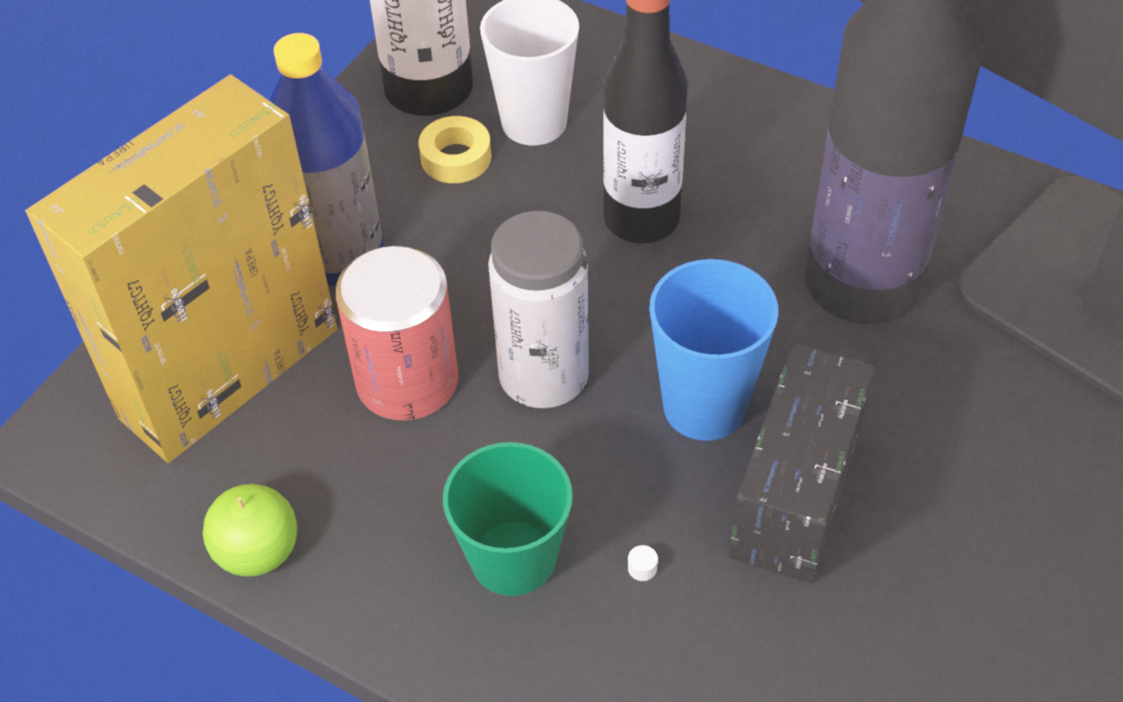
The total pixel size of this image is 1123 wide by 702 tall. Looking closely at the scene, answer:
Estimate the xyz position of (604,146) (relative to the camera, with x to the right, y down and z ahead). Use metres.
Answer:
(0.032, -0.151, 1.111)

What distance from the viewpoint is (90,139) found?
8.257 ft

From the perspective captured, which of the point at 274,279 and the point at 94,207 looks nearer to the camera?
the point at 94,207

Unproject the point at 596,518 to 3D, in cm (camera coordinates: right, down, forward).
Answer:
(2.3, 11.3, 101.1)

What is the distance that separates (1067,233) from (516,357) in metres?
0.445

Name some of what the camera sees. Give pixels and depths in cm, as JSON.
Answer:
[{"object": "bottle", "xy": [328, 154], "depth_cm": 103.6}, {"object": "cup", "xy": [711, 325], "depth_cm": 104.4}]

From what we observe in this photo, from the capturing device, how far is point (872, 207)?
1012 millimetres

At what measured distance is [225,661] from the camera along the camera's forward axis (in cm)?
192.5

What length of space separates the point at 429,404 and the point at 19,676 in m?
1.119

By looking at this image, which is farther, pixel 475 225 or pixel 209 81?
pixel 209 81

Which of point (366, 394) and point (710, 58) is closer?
point (366, 394)

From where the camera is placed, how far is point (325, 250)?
43.70 inches

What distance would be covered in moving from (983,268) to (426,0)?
47.1cm

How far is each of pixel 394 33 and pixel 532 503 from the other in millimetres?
421

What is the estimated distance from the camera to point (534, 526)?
1003mm

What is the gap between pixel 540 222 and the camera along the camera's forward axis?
3.219 feet

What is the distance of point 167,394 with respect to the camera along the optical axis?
1.002m

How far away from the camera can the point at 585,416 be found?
41.84 inches
